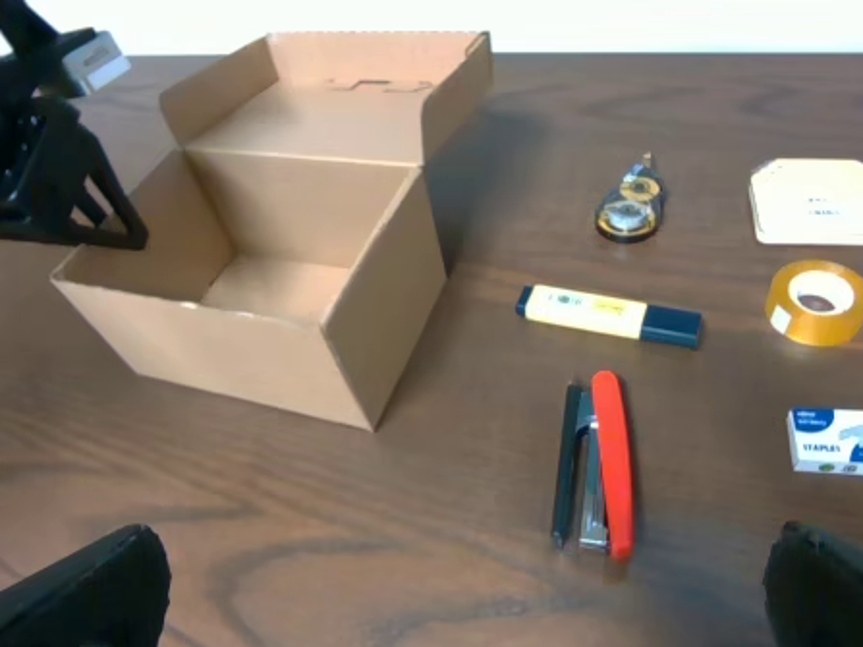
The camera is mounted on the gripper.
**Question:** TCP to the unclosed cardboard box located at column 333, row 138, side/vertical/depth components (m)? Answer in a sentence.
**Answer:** To land the fingertips on the unclosed cardboard box, translate the gripper 0.088 metres to the left, 0.022 metres up and 0.377 metres forward.

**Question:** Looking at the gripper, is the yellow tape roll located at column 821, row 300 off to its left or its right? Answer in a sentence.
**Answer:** In the photo, the yellow tape roll located at column 821, row 300 is found to the right of the gripper.

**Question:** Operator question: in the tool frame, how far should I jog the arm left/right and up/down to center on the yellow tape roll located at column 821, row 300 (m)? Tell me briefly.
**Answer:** Shift 0.216 metres to the right and 0.060 metres down.

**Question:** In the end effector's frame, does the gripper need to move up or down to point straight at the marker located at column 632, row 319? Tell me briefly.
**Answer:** The gripper should go down.

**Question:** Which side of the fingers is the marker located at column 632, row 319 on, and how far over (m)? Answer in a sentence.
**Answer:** The arm's lateral step to align the jaws with the marker located at column 632, row 319 is 0.106 metres to the right.

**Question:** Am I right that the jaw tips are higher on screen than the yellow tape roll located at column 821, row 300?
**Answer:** No.

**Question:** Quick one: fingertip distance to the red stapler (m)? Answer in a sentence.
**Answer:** The distance from the fingertips to the red stapler is 0.264 metres.

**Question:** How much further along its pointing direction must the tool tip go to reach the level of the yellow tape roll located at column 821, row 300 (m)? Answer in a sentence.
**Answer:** The remaining forward travel before the fingers are even with the yellow tape roll located at column 821, row 300 is 0.281 metres.

